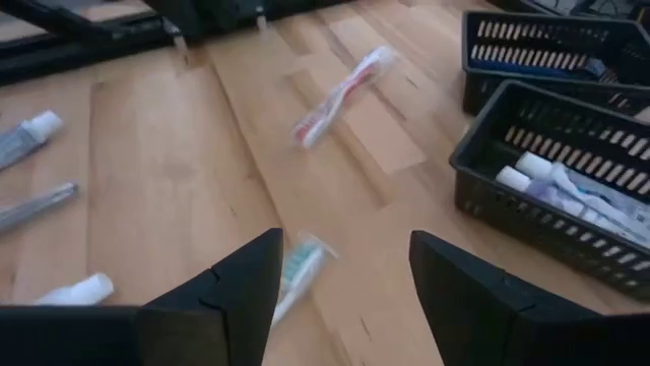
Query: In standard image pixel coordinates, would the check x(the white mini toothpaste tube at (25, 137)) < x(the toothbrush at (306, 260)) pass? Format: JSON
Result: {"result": "yes"}
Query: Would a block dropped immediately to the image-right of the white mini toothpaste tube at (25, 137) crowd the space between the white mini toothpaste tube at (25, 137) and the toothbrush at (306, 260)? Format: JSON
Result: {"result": "yes"}
